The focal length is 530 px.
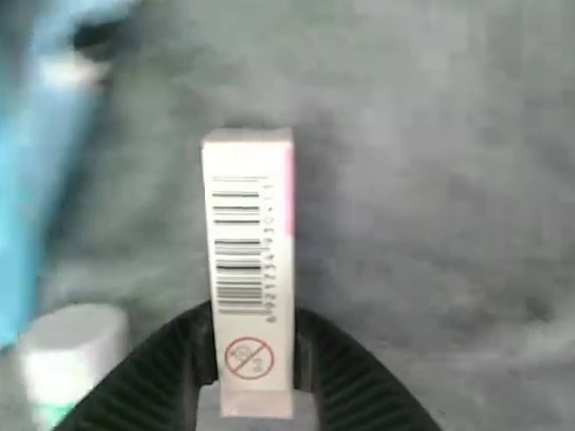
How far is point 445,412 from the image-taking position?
0.131 m

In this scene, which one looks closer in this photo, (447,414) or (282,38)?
(282,38)

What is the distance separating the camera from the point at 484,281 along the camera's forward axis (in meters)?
0.120

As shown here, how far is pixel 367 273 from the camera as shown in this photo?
119 mm

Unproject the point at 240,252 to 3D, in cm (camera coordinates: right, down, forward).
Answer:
(-0.9, 0.7, 10.5)

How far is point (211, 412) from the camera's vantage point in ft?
0.426

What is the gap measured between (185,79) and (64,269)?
0.165 ft

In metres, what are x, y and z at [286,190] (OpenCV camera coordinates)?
(0.000, -0.005, 0.099)

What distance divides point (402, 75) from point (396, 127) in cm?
1.0

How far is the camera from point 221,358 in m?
0.115

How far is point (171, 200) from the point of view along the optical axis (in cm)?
11.2

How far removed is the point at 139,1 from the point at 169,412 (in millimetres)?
75

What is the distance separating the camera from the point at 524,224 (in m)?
0.116

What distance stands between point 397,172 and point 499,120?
23mm

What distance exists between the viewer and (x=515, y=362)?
0.416 ft

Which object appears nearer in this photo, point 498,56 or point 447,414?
point 498,56

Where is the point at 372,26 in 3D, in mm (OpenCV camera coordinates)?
(16, -36, 103)

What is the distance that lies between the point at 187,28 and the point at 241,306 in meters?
0.056

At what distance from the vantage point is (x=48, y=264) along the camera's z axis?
0.383 ft

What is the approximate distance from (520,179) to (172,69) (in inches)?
2.97

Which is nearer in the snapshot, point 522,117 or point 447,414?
point 522,117
